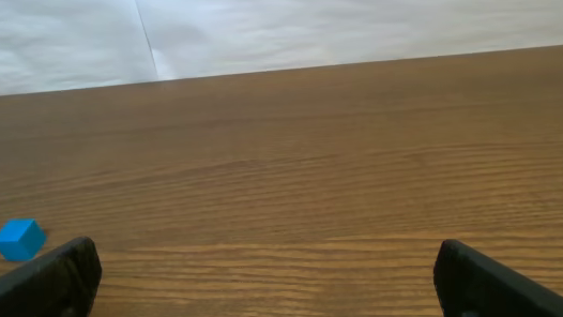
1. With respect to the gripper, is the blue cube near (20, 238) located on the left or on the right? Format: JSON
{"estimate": "left"}
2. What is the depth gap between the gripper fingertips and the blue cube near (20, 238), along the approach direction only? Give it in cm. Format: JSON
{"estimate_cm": 16.1}
